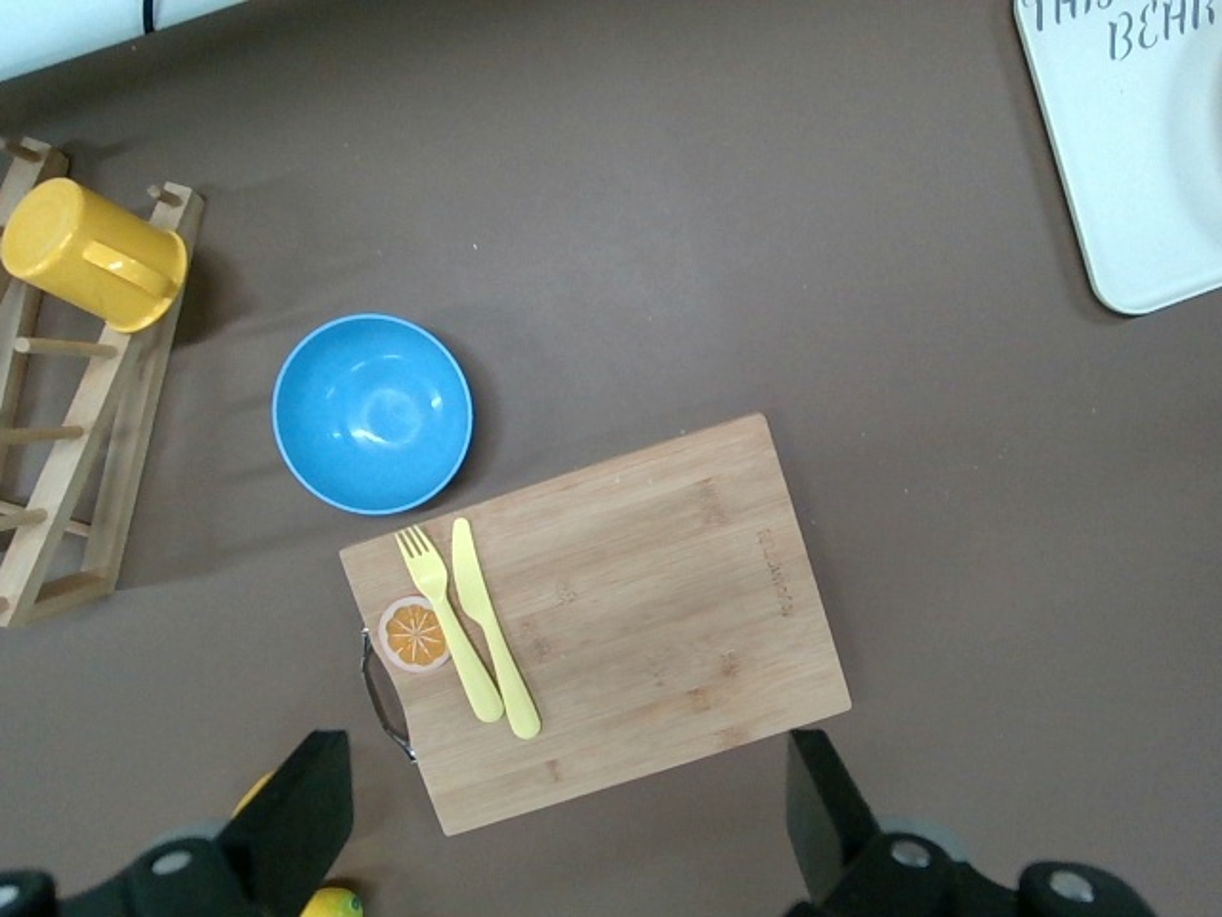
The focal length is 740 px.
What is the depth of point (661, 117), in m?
0.531
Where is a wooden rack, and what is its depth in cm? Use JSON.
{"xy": [107, 421], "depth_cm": 49.6}
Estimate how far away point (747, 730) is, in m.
0.557
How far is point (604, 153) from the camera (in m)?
0.533
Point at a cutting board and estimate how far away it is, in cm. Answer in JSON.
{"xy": [652, 581], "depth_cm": 54.6}
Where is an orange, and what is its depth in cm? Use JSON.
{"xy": [413, 640], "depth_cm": 54.5}
